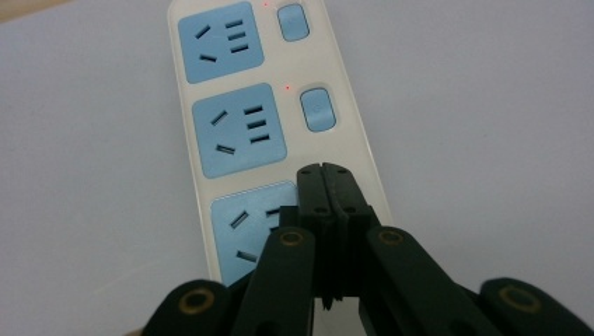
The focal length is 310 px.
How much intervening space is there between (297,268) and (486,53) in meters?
0.150

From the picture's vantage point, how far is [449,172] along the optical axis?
139 mm

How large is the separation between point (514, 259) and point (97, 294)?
0.189 meters

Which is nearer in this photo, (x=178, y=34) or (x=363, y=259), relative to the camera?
(x=363, y=259)

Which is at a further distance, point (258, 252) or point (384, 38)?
point (384, 38)

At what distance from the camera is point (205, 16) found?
13.6cm

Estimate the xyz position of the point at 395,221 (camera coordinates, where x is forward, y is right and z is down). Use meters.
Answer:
(0.136, 0.044, 0.024)

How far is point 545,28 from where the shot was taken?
0.150 meters

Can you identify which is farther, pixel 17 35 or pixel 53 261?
pixel 17 35

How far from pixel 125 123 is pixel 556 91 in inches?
8.46

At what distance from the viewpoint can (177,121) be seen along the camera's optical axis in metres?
0.158

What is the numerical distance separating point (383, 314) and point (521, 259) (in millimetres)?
98

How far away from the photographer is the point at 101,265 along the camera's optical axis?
14.5cm

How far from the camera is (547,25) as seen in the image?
15.0 cm

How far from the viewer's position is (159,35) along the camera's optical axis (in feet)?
0.561

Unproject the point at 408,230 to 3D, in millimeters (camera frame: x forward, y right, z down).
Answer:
(135, 49, 28)

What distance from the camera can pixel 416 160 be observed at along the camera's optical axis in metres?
0.141

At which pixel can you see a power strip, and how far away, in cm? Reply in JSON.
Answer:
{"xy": [271, 132], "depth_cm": 12.0}
